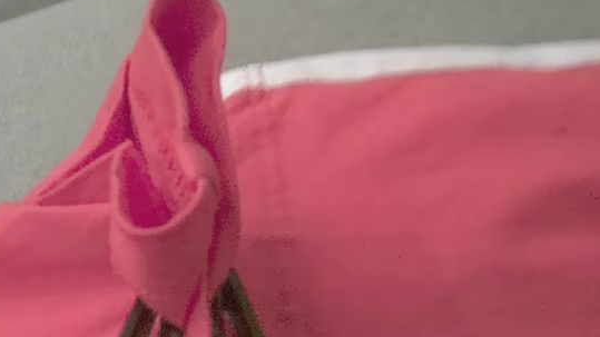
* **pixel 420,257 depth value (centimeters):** 15.7
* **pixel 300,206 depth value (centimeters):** 17.4
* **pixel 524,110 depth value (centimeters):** 18.4
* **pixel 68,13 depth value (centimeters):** 31.5
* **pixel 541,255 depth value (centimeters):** 15.4
